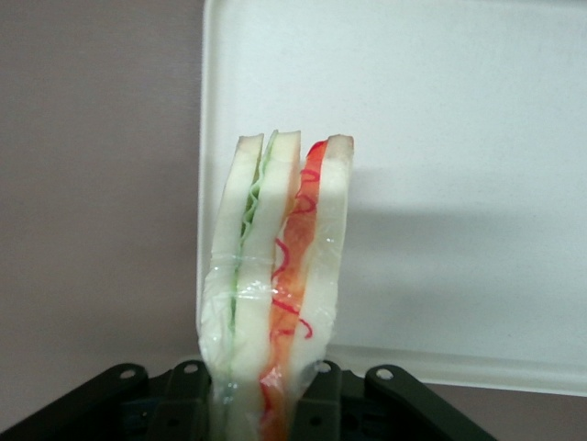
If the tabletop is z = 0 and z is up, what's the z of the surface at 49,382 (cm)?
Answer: approx. 0.0 cm
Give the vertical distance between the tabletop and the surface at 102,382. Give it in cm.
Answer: approx. 16.0 cm
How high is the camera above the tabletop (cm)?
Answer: approx. 24.6 cm
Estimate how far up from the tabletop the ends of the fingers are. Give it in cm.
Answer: approx. 9.8 cm
